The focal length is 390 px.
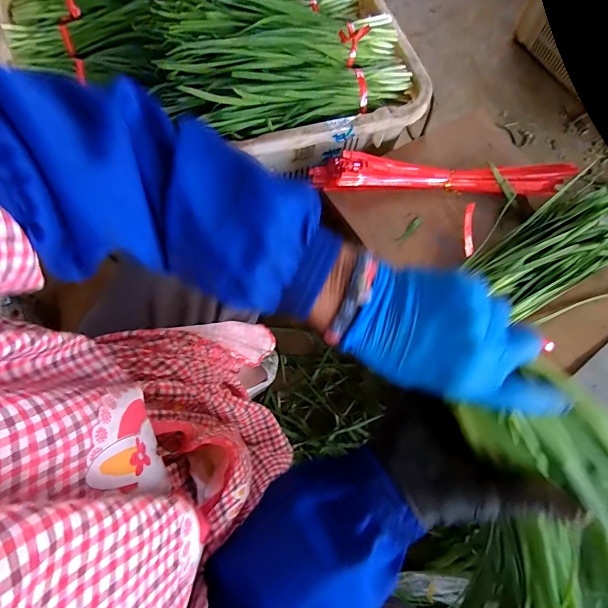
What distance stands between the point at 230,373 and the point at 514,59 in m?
1.342

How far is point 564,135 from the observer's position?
113.3cm

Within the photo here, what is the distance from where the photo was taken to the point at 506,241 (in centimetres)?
61.5

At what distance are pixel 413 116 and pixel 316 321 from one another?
0.540 m

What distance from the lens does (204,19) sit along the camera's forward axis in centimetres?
60.4

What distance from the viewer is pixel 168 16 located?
60.5cm

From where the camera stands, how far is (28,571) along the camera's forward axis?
0.444ft

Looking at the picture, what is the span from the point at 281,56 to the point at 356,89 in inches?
5.20

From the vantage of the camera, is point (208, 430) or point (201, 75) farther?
point (201, 75)

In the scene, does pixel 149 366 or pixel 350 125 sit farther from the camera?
pixel 350 125

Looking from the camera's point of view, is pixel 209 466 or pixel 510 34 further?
pixel 510 34

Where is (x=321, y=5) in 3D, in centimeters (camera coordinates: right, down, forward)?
(3.2, -56.5, 74.4)

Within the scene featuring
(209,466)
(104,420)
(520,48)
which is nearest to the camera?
(104,420)

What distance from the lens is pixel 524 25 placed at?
3.937 feet

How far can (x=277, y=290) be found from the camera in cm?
24.1

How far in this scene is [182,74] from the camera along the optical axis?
57.7 cm

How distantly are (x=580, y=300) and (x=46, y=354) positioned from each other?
694 millimetres

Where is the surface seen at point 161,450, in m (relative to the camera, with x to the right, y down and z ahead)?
(-0.133, 0.137, 0.367)

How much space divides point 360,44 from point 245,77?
9.01 inches

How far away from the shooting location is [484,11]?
50.11 inches

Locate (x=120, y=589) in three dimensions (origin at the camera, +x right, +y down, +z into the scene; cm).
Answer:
(-8.5, 13.3, 18.2)

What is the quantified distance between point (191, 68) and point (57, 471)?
574 millimetres

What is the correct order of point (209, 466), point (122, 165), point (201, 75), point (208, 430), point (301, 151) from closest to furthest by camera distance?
1. point (122, 165)
2. point (209, 466)
3. point (208, 430)
4. point (201, 75)
5. point (301, 151)
